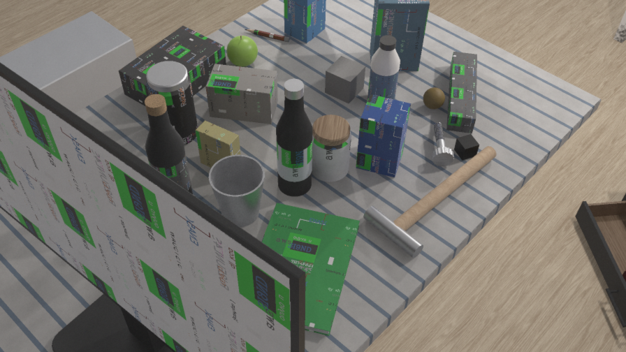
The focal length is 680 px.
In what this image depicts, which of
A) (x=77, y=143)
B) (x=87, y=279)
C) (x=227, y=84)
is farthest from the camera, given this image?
(x=227, y=84)

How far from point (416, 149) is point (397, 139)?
13.0 cm

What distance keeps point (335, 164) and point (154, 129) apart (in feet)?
1.041

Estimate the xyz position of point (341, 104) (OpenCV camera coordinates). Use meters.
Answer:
(0.056, -0.142, 1.348)

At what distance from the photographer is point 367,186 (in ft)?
3.957

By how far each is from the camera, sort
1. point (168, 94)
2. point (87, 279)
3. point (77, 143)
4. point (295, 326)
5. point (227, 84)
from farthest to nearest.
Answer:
1. point (227, 84)
2. point (168, 94)
3. point (87, 279)
4. point (77, 143)
5. point (295, 326)

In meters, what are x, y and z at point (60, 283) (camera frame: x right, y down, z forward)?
(-0.397, 0.169, 1.064)

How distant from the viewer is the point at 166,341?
33.66 inches

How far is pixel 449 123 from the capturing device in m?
1.288

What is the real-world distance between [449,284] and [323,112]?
3.343ft

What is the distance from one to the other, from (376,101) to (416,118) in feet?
0.596

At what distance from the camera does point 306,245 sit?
110.2 centimetres

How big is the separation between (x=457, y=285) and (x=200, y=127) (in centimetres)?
123.6

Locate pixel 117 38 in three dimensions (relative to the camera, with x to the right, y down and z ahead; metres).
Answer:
(-0.726, -0.511, 2.511)

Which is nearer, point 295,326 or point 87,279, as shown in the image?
point 295,326

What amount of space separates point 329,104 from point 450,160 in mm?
272

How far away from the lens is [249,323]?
2.041 ft

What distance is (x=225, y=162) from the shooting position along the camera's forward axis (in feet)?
3.671

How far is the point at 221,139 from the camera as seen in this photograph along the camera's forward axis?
1159 mm

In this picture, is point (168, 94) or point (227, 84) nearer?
point (168, 94)

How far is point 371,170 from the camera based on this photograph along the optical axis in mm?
1225

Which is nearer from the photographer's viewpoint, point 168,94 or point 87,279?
point 87,279

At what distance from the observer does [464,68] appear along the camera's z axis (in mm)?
1366
